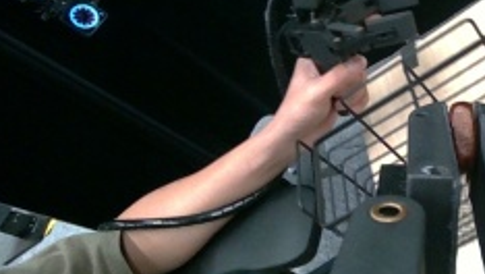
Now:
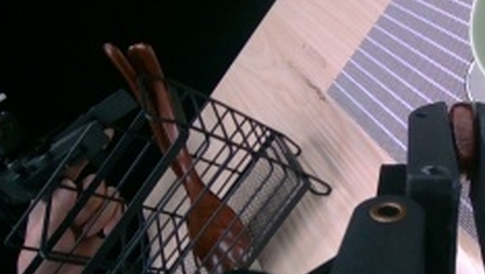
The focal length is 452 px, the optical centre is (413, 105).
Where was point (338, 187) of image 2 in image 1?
out of view
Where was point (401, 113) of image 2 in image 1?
out of view
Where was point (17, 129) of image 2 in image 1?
out of view
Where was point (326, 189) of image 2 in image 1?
out of view
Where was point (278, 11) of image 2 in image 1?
out of view
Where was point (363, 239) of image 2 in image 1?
on the gripper
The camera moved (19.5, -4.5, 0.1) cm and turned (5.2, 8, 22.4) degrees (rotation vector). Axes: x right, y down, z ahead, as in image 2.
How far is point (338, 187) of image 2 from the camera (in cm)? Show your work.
In image 1: out of view, so can't triangulate
Depth by eye ≈ 35.7 cm
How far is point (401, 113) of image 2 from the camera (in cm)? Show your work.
In image 1: out of view, so can't triangulate
Depth by eye ≈ 34.9 cm
